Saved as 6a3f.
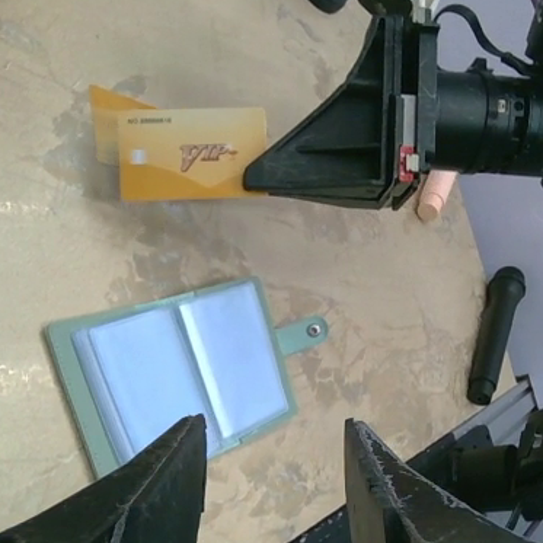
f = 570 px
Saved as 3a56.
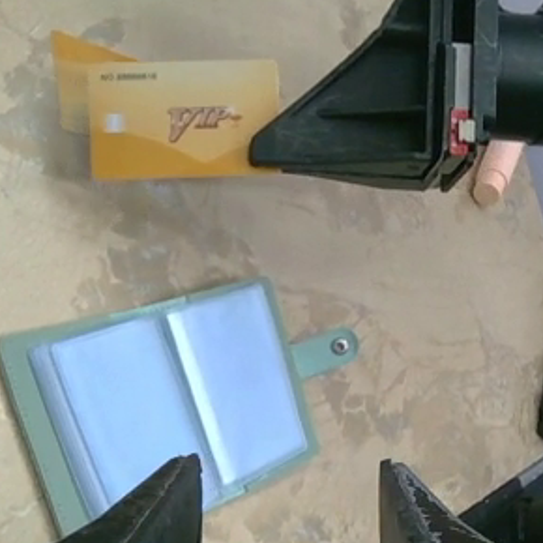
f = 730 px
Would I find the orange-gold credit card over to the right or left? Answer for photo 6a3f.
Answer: Left.
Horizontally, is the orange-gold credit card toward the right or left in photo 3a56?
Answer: Left.
